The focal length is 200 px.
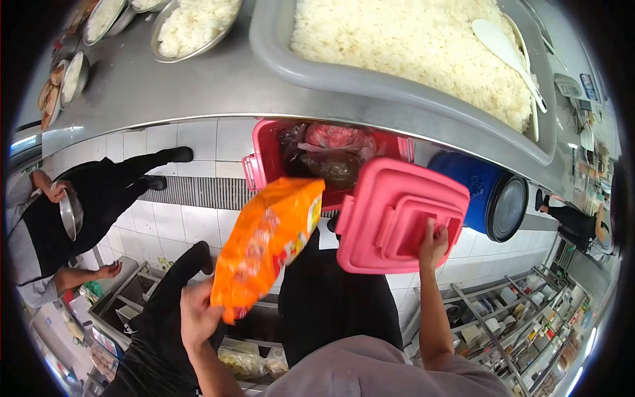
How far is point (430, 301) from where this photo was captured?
0.390m

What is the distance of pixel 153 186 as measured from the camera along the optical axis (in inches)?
44.38

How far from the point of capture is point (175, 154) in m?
1.023

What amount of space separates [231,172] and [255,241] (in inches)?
38.81

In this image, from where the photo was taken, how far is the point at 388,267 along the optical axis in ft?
1.686

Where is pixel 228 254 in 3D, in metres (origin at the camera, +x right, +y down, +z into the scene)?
(-0.129, 0.069, 0.272)

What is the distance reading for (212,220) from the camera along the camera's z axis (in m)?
1.222

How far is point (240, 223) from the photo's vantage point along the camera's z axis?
1.070 ft

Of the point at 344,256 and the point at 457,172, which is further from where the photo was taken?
the point at 457,172

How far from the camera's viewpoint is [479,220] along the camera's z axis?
2.242 ft

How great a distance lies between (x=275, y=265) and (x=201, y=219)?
1151mm

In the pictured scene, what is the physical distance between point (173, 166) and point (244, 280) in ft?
4.075

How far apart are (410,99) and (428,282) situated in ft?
1.432

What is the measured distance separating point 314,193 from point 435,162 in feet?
3.329

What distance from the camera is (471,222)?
73.6cm

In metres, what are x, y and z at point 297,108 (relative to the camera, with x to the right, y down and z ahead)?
(-0.026, -0.137, 0.258)

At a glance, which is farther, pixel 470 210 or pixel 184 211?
pixel 184 211

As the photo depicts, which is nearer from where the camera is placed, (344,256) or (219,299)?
(219,299)

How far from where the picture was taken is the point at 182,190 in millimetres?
1171

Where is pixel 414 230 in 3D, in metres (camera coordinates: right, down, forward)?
(0.251, 0.058, 0.479)

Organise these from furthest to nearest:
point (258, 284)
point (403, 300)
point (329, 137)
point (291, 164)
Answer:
point (403, 300) → point (291, 164) → point (329, 137) → point (258, 284)

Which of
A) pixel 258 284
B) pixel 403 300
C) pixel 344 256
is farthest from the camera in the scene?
pixel 403 300

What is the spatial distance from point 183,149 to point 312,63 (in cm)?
127.4
